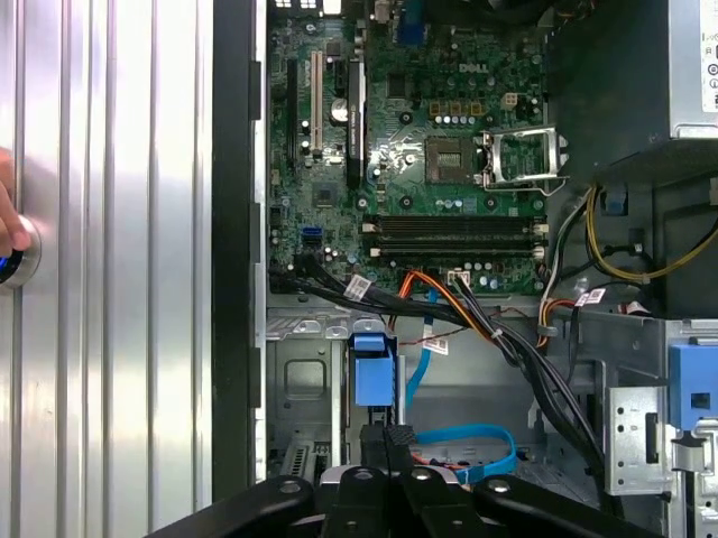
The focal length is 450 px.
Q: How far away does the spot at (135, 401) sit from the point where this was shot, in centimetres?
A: 40 cm from the camera.
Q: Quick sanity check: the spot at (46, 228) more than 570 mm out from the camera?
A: No.
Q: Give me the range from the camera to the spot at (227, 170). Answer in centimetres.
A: 23 cm, roughly.
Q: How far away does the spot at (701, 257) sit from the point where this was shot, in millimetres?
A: Approximately 344 mm.
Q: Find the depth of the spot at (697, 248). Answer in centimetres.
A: It's roughly 34 cm from the lens.
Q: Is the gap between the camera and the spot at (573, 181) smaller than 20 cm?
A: No.
